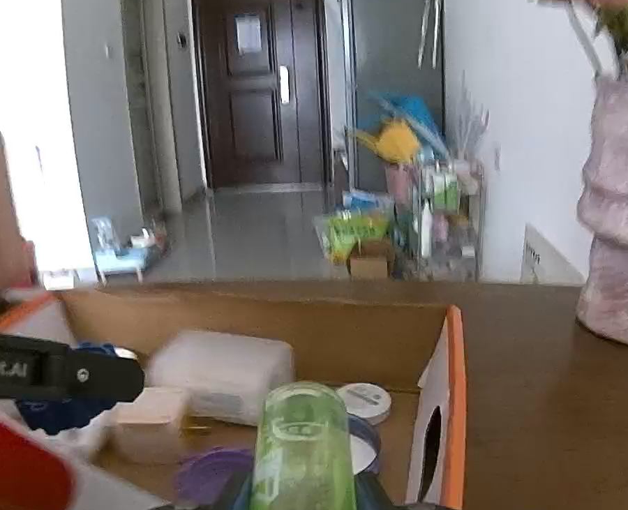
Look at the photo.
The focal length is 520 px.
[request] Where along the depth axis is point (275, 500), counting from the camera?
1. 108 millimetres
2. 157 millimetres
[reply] 1
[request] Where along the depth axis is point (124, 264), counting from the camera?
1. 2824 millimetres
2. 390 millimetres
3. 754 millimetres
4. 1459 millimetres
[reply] 1
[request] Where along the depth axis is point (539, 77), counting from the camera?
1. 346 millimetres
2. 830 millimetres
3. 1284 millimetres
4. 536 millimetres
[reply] 3
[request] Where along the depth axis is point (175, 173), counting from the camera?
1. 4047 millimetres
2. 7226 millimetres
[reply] 1
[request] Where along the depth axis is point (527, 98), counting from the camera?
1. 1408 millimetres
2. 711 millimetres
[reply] 1
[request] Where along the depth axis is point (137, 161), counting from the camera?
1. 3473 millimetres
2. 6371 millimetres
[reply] 1
